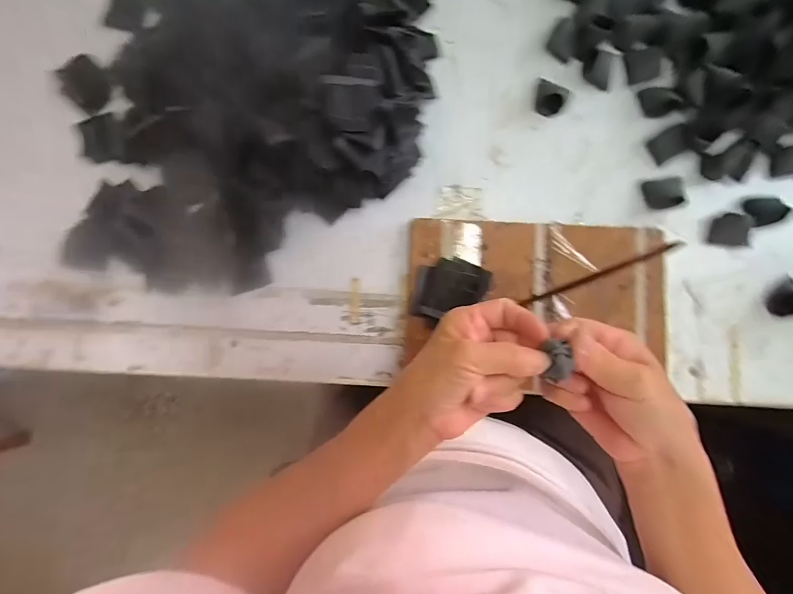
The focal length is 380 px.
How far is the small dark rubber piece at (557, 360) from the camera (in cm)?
24.2
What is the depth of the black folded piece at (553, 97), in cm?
42.6
